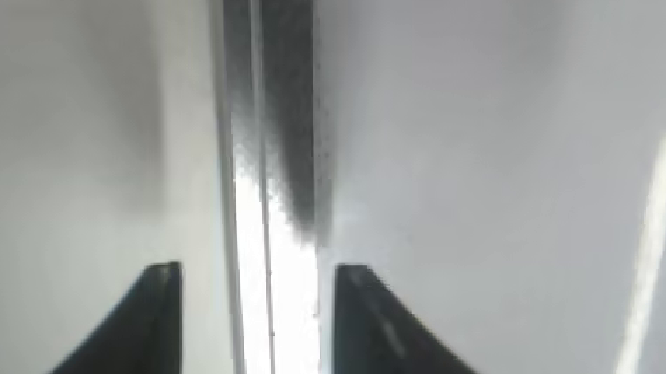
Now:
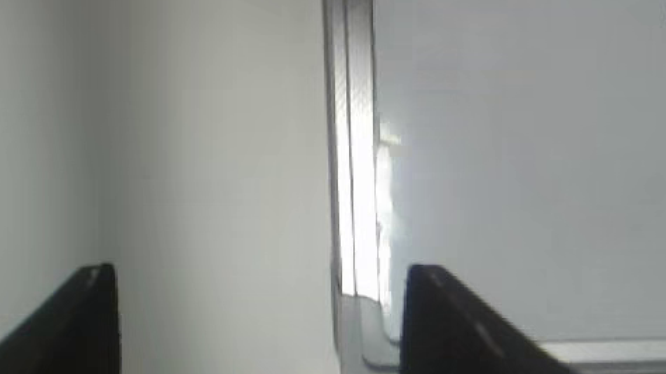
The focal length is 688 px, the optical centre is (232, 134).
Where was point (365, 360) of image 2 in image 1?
out of view
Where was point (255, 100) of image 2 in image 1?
out of view
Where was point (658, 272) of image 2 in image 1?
out of view
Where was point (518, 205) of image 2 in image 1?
out of view
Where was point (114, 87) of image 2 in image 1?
out of view
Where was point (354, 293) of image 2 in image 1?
out of view
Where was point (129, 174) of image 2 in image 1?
out of view
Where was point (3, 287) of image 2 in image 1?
out of view
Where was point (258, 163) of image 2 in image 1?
out of view
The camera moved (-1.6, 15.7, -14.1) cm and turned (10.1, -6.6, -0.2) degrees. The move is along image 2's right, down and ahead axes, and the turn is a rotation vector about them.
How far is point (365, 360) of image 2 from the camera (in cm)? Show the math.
Same point in image 1: out of view, so can't triangulate
Depth by eye ≈ 32.2 cm
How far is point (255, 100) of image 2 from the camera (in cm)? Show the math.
Same point in image 1: out of view, so can't triangulate
Depth by eye ≈ 30.1 cm
